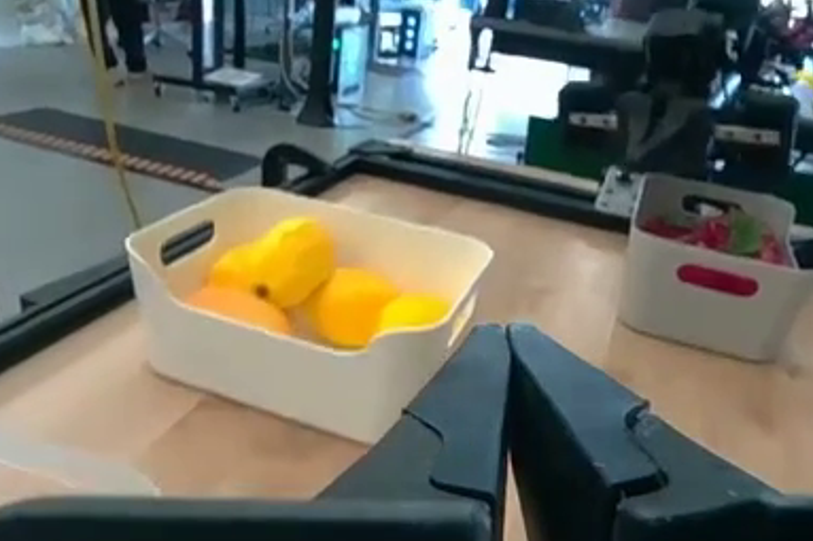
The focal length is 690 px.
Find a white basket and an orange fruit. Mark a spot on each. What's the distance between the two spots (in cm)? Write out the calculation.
White basket: pixel (342, 391), depth ≈ 36.5 cm
Orange fruit: pixel (219, 302), depth ≈ 39.8 cm
Gap in the image plane ≈ 8.8 cm
Depth gap = 39.8 − 36.5 = 3.3 cm
Total distance = √(gap in the image plane² + depth gap²) = √(8.8² + 3.3²) = 9.4 cm
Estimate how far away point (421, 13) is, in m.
4.743
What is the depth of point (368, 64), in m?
4.838
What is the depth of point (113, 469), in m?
0.231
